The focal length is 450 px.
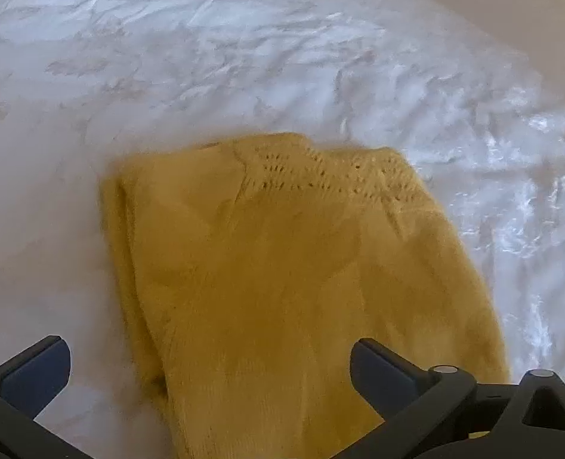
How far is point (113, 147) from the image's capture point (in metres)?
0.278

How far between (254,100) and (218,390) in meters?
0.243

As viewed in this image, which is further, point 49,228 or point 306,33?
point 306,33

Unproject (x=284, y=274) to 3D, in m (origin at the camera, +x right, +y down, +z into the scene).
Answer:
(0.001, 0.024, 0.236)

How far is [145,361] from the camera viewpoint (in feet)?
0.608

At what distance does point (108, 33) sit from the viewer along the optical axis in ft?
1.302

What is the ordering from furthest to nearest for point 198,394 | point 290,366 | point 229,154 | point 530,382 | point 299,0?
point 299,0 → point 229,154 → point 290,366 → point 198,394 → point 530,382

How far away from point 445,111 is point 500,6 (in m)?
0.619

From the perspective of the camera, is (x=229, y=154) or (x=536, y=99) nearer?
(x=229, y=154)

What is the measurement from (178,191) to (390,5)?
582 millimetres

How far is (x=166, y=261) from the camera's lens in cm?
21.7

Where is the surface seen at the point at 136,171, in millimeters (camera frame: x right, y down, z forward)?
(-90, -37, 261)

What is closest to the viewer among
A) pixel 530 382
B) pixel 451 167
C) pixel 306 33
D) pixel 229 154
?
pixel 530 382

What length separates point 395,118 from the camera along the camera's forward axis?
378 mm

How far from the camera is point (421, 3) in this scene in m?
0.704

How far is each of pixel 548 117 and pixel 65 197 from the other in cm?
55.8

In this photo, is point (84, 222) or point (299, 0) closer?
point (84, 222)

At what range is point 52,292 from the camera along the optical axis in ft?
0.644

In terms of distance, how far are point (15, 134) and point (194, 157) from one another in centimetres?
13.4

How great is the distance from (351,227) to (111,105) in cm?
19.9

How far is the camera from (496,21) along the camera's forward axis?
0.735m

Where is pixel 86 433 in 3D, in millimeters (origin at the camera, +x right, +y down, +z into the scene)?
(-80, 86, 158)

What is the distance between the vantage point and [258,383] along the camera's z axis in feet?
0.623
